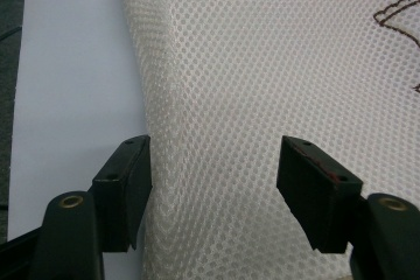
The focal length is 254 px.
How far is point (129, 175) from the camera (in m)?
0.07
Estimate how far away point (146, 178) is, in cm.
9.2
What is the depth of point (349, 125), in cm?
14.8
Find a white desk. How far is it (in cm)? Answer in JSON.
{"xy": [72, 100], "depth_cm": 13.9}
